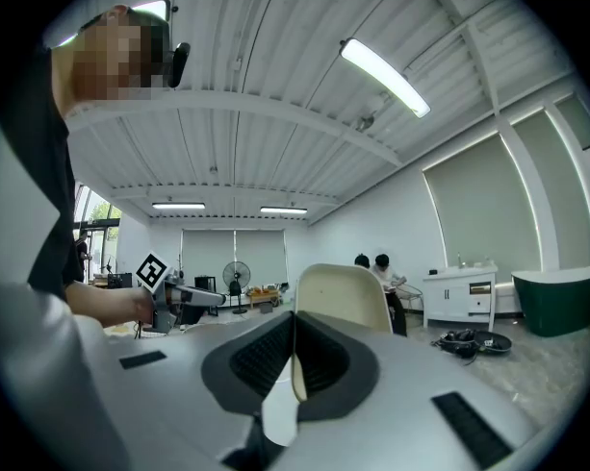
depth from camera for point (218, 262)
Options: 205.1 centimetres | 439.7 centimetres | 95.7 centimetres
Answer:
439.7 centimetres
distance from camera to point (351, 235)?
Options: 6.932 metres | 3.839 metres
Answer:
3.839 metres
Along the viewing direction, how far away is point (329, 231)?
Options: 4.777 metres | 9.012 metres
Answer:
4.777 metres
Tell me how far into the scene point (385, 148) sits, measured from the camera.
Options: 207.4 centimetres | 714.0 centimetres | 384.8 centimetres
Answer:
207.4 centimetres
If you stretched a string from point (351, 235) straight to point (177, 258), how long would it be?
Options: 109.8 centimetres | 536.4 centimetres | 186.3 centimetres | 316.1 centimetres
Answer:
536.4 centimetres
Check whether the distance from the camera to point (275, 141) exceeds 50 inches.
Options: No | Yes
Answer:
Yes
